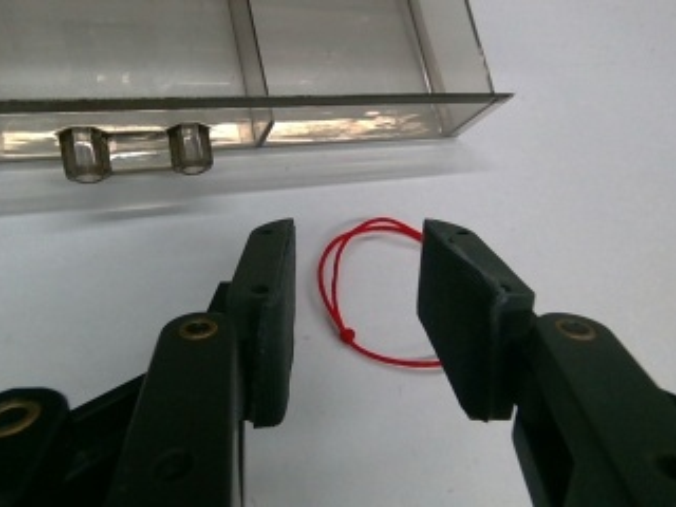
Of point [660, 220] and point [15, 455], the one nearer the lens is point [15, 455].
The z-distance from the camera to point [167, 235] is 12.9 centimeters.
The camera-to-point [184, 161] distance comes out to 11.8 centimeters.
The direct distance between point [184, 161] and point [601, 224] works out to 17.0 centimeters.
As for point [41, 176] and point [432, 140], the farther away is point [432, 140].
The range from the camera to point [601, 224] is 19.6 centimeters.
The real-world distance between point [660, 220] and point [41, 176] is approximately 24.4 centimeters.
